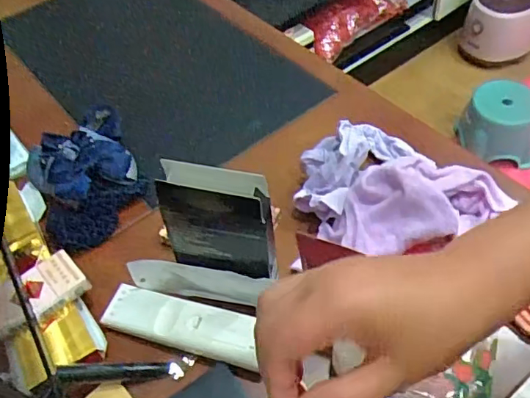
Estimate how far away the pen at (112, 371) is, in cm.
50.0
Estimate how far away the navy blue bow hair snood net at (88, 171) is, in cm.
65.2
